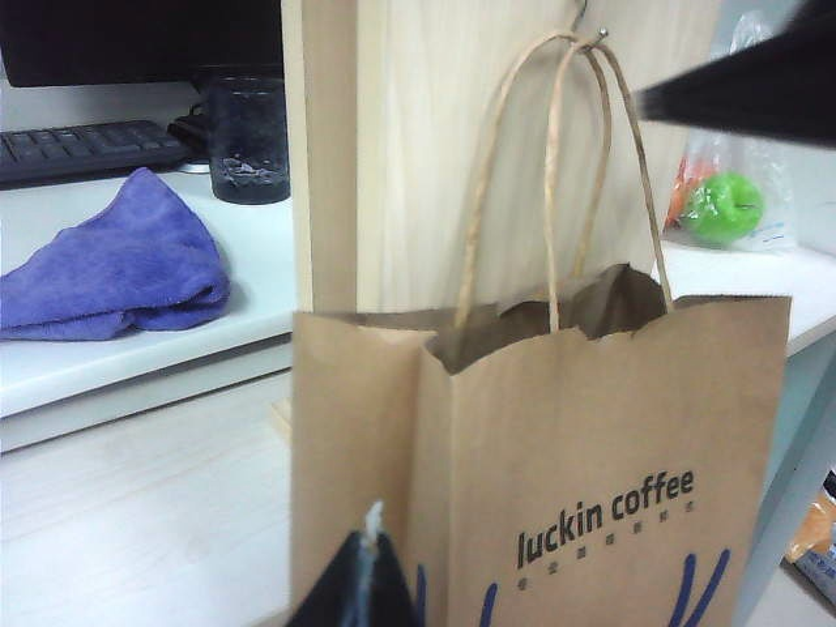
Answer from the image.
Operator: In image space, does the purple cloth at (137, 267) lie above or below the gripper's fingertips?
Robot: In the image, the purple cloth at (137, 267) is above the gripper's fingertips.
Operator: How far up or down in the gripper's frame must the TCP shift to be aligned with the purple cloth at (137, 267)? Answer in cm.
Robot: Shift 6.5 centimeters down.
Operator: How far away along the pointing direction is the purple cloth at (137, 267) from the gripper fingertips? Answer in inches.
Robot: Something like 9.9 inches.
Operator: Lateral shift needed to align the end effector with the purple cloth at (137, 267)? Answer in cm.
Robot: About 16.3 centimeters to the left, I think.
